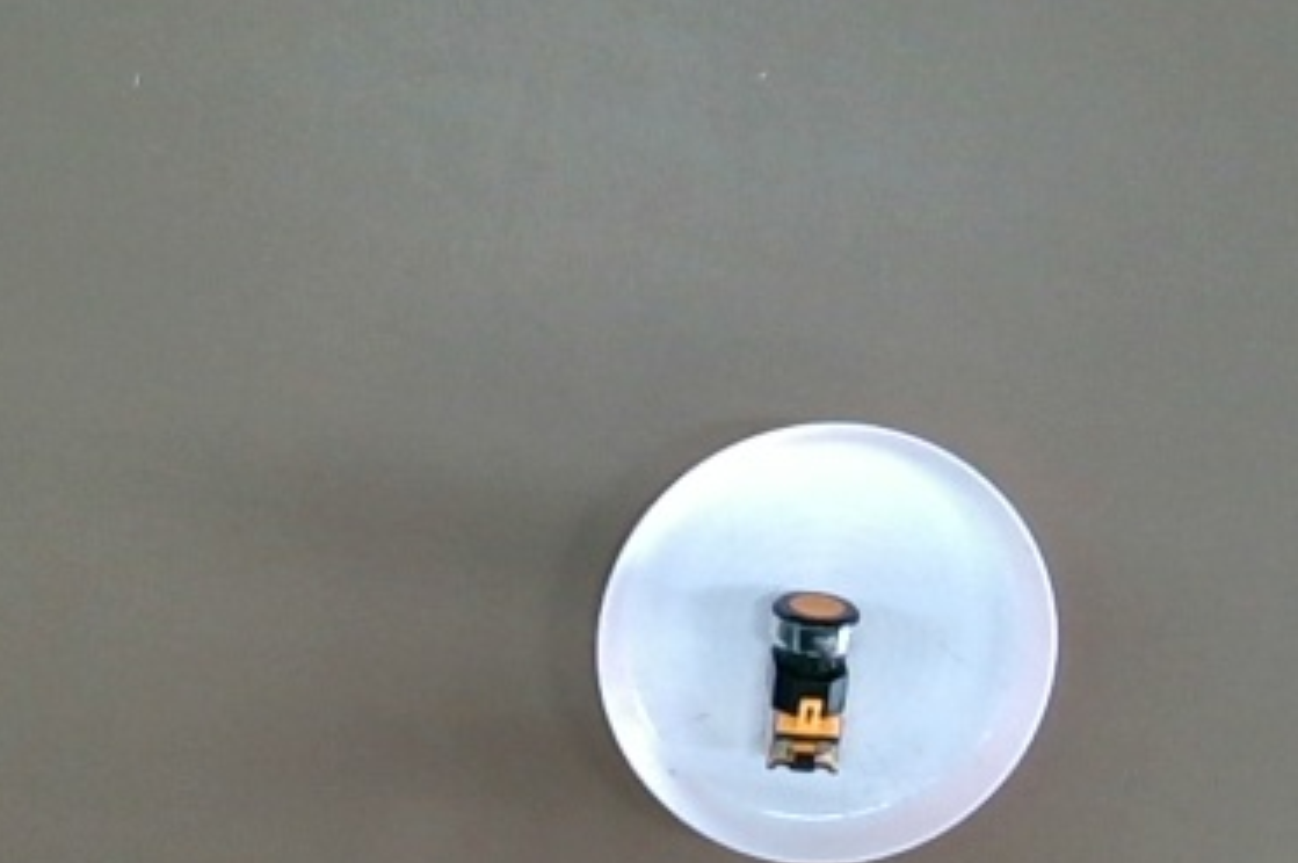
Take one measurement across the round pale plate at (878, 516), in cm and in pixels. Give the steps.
Actual size ~ 18.4 cm
Edges: (600, 645), (1056, 645)
Size in pixels = 1056 - 600 = 456 px
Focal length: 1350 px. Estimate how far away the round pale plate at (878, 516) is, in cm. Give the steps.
Depth = focal length * actual size / size in pixels = 1350 * 18.4 / 456 = 54.5 cm
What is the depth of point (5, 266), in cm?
53.8
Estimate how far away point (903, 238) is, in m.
0.522
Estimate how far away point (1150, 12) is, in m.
0.499
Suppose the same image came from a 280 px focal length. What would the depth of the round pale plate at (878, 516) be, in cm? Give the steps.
Depth = focal length * actual size / size in pixels = 280 * 18.4 / 456 = 11.3 cm
